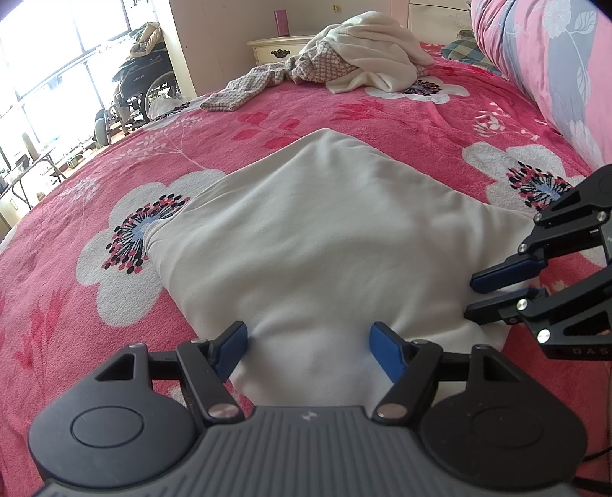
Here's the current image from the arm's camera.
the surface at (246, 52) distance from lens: 1364 millimeters.
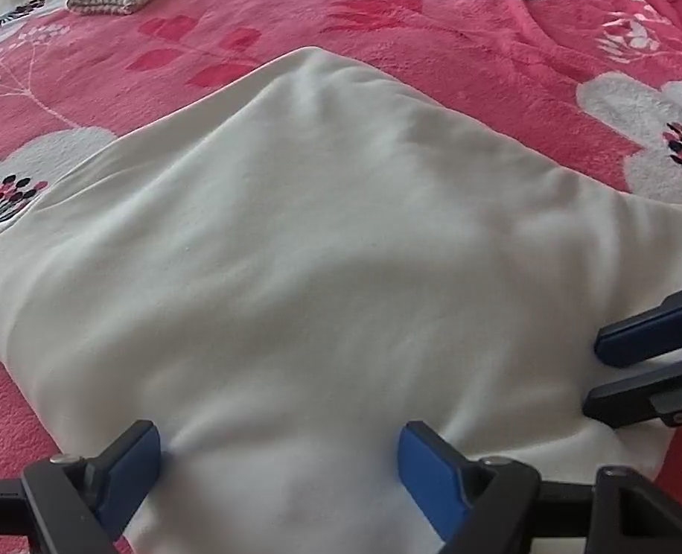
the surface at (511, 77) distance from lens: 373 millimeters.
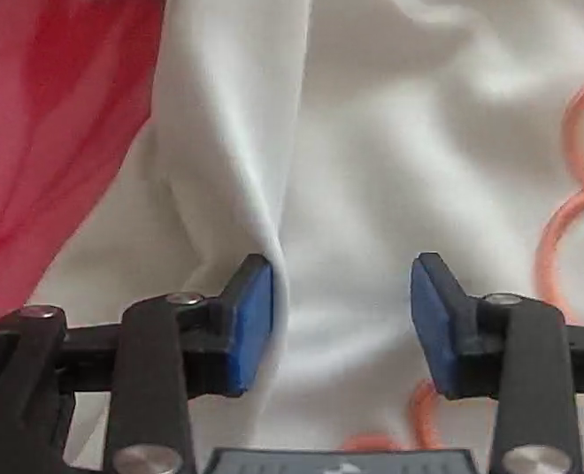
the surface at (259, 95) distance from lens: 158 millimeters.
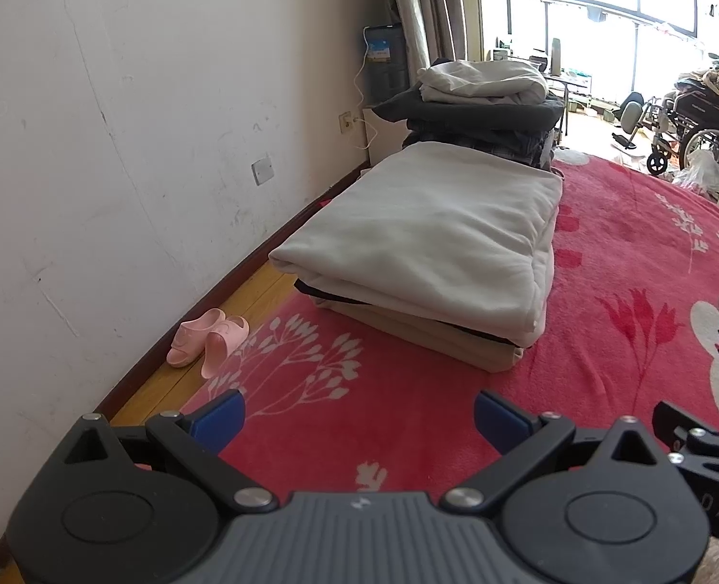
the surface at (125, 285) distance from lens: 920 millimeters.
